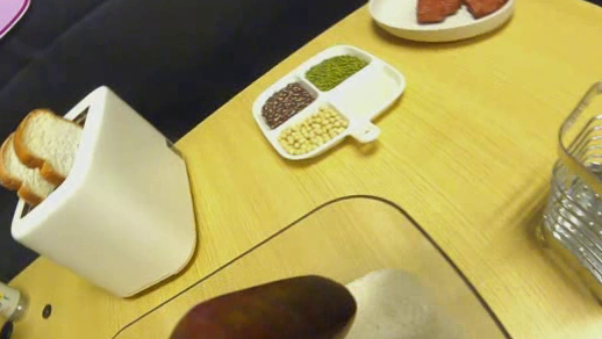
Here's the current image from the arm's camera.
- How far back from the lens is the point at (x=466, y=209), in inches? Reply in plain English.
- Along the camera's viewing axis, the point at (x=466, y=209) is 10.6 inches out.
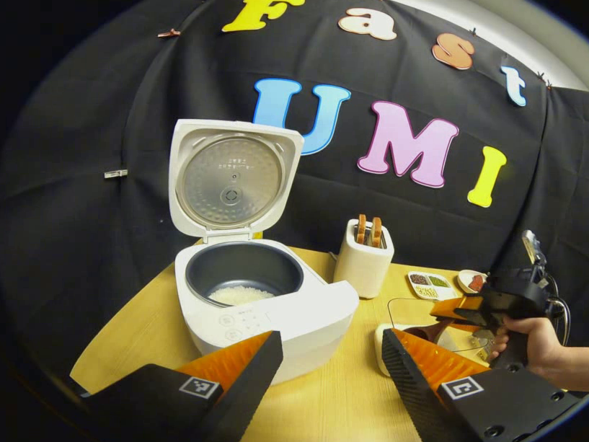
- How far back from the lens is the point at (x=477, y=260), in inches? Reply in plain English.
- Along the camera's viewing axis, the point at (x=477, y=260) is 30.9 inches out.
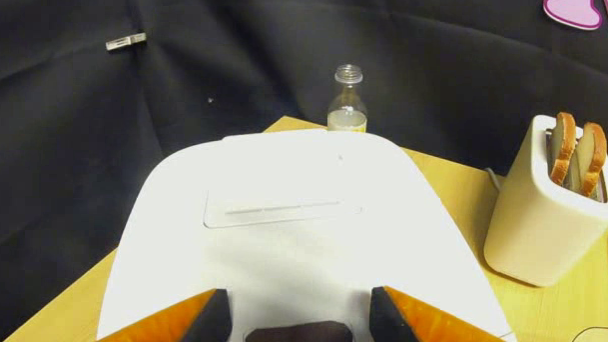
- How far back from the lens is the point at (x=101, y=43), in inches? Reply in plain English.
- Along the camera's viewing axis, the point at (x=101, y=43) is 23.4 inches out.
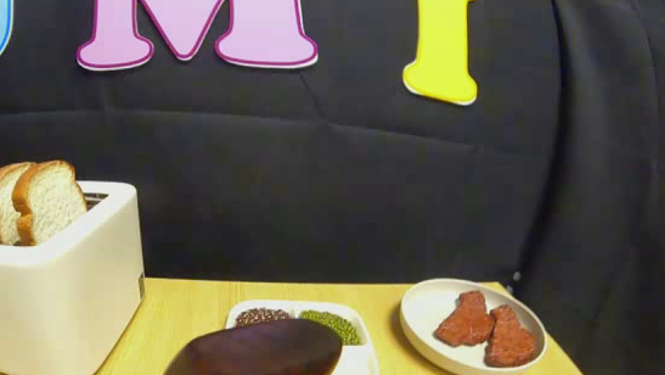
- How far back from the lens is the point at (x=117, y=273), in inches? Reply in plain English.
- Along the camera's viewing axis, the point at (x=117, y=273) is 12.9 inches out.
